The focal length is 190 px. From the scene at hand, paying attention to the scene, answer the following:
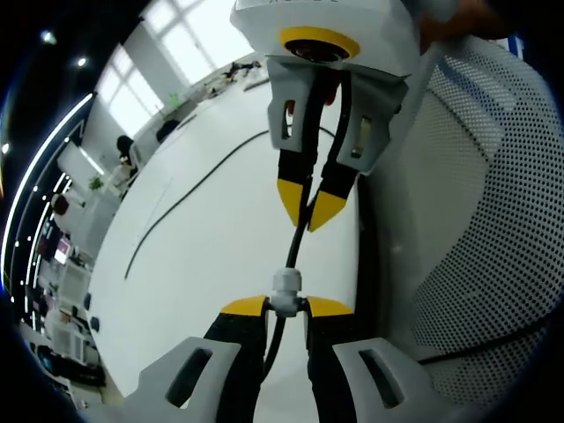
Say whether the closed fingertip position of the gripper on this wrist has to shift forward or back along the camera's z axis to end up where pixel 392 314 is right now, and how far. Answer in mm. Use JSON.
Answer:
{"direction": "forward", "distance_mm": 39}

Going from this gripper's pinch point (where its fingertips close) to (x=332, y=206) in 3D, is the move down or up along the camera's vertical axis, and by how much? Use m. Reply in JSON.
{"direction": "up", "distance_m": 0.063}

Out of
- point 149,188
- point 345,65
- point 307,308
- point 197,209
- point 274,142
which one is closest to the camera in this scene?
point 345,65

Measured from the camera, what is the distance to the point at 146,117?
230.6 centimetres

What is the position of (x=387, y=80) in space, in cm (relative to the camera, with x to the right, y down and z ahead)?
(5.3, -6.9, 6.8)

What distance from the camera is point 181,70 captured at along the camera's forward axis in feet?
5.64

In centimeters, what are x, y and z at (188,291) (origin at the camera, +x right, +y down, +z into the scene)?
(-16.5, 13.3, 26.8)

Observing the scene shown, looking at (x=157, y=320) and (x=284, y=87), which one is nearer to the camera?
(x=284, y=87)

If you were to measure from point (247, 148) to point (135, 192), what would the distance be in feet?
2.33

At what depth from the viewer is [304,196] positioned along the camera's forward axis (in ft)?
0.45

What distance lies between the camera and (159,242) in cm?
37.8

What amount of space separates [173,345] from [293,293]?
285mm

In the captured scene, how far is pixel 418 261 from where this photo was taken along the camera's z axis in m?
0.17

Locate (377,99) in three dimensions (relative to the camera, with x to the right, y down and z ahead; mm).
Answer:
(50, -62, 78)

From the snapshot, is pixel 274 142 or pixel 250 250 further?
pixel 250 250

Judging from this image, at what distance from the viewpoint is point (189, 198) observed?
0.42m

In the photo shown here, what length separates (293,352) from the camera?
168 mm

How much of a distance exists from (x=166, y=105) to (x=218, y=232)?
2990 millimetres

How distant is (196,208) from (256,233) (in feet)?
0.63

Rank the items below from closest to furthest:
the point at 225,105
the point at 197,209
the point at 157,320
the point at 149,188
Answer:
the point at 157,320, the point at 197,209, the point at 149,188, the point at 225,105

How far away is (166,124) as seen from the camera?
1205 millimetres

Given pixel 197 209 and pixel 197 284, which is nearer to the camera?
pixel 197 284

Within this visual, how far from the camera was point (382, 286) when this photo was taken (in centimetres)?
17.7

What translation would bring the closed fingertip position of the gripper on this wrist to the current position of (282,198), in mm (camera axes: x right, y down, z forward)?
(-5, -70, 26)

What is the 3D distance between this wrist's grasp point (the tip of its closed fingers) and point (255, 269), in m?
0.14

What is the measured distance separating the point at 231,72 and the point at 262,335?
175.1 centimetres

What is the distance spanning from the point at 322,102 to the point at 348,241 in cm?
16.7
